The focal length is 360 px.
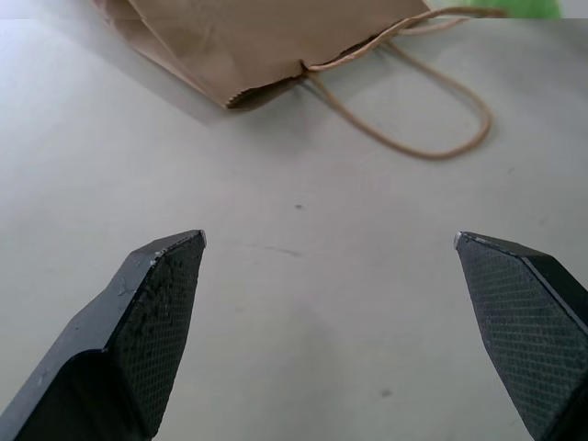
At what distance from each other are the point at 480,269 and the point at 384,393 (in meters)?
0.061

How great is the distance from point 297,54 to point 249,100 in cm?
4.2

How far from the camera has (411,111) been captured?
0.219 meters

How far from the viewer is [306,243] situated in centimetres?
15.8

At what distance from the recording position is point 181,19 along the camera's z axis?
0.199m

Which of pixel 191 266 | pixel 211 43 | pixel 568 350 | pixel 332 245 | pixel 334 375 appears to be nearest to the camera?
pixel 568 350

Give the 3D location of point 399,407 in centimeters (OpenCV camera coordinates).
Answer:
(3.5, 6.2, 11.9)

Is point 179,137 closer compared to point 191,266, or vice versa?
point 191,266

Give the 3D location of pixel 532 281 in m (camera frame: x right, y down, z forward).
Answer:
(0.046, 0.012, 0.069)

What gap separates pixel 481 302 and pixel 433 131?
0.148 m

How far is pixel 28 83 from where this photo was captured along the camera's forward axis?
0.629 ft

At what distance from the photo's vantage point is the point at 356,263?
156 millimetres

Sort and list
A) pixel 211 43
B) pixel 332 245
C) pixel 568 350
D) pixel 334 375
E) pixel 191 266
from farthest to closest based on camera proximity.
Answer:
pixel 211 43
pixel 332 245
pixel 334 375
pixel 191 266
pixel 568 350

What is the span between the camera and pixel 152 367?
66 millimetres

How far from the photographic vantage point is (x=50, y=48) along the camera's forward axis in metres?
0.209

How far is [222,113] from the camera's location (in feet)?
0.646

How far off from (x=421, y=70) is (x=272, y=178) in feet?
0.477

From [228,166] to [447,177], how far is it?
11.6 centimetres

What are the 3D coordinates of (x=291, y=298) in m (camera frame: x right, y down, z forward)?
(-0.001, 0.031, 0.143)

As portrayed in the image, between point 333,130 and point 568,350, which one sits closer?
point 568,350

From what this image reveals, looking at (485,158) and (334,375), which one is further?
(485,158)

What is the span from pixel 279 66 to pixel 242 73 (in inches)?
0.96

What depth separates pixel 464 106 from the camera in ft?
0.756
